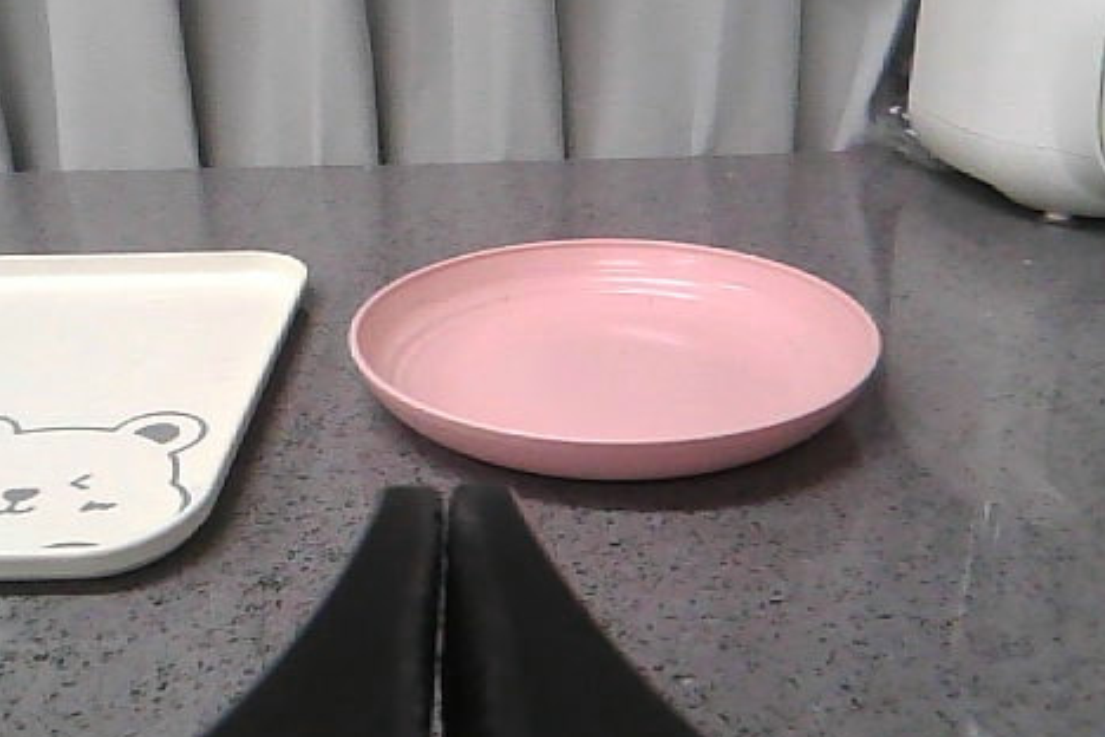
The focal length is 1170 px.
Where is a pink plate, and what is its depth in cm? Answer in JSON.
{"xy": [593, 357], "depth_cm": 47.4}
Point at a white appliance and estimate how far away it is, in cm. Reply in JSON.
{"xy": [1058, 31], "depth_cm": 57.8}
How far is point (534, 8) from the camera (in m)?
0.77
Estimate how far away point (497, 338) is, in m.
0.49
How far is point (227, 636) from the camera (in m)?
0.32
